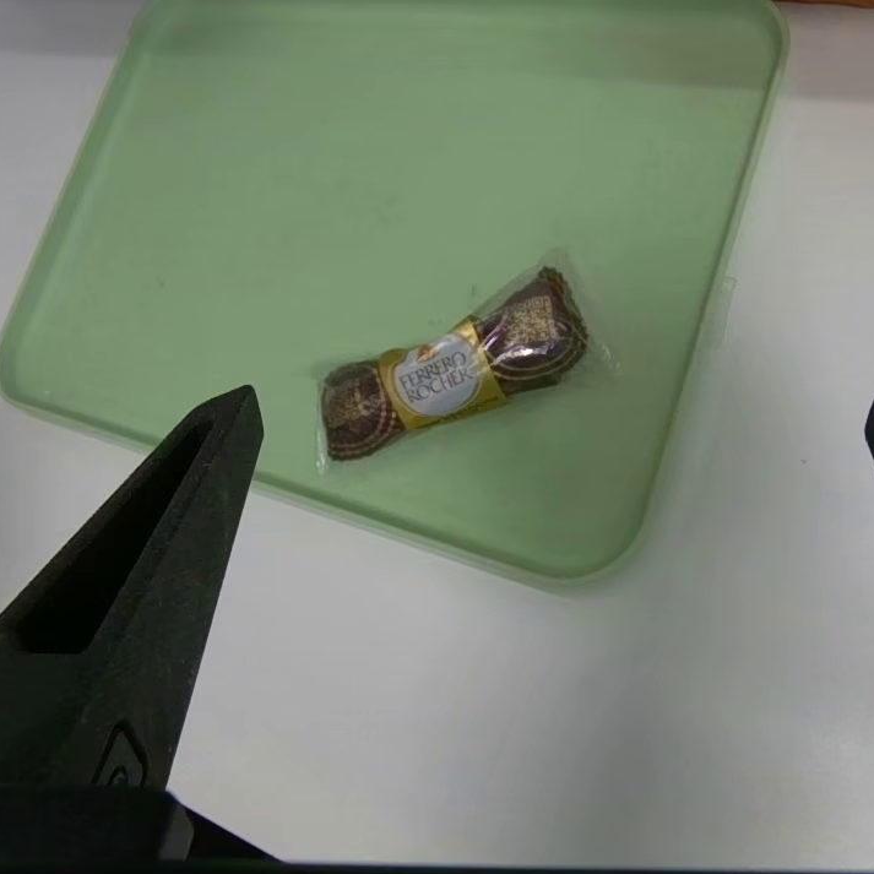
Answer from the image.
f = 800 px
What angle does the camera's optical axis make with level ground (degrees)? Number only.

61

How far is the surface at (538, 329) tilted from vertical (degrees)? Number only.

70

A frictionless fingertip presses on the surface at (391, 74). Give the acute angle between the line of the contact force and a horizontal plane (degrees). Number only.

90

